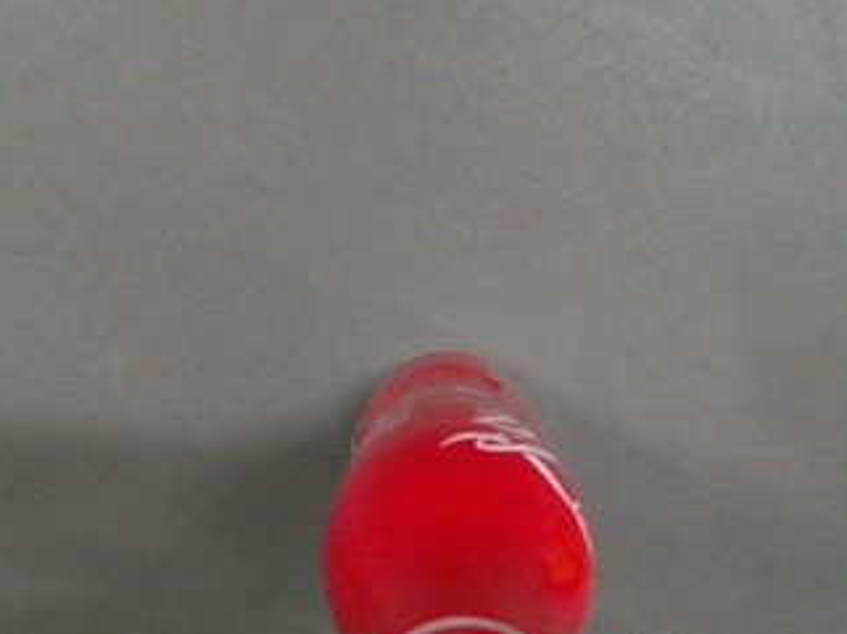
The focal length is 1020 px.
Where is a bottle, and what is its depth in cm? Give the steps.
Pixel: (457, 537)
Opposite edges: (336, 622), (581, 622)
Size in the image = 581 - 336 = 245 px
Physical size ≈ 4.0 cm
Depth = focal length * physical size / size in the image = 1020 * 4.0 / 245 = 16.7 cm
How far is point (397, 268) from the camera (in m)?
0.296
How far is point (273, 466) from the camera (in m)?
0.302
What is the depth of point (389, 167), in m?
0.293
